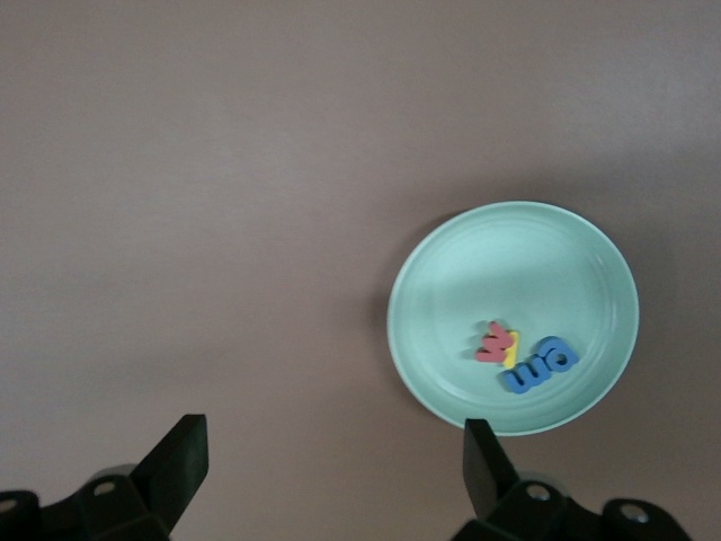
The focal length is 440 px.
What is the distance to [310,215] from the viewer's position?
37.4 centimetres

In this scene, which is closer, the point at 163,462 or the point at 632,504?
the point at 632,504

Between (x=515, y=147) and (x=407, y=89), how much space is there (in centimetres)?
9.9

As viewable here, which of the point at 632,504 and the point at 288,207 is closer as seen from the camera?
the point at 632,504

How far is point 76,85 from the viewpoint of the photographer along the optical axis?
0.36m

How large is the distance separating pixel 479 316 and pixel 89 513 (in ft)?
1.08

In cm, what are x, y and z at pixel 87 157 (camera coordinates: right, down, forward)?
(-24.0, -10.2, 37.6)

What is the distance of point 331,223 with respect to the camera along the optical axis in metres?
0.38

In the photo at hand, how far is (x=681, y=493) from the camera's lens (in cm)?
40.4

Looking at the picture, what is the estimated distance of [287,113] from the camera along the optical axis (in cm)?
35.9

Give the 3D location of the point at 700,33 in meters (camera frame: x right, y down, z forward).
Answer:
(0.253, -0.182, 0.328)

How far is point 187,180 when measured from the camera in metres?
0.38

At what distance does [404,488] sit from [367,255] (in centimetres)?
23.1

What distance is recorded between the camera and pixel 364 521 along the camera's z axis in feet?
1.41

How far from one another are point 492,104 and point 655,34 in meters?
0.13

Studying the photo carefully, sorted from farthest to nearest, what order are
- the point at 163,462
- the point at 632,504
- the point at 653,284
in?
the point at 653,284
the point at 163,462
the point at 632,504

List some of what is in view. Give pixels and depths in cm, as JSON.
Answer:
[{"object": "green plate", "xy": [451, 293], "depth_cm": 37.8}]

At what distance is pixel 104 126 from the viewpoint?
1.213 feet
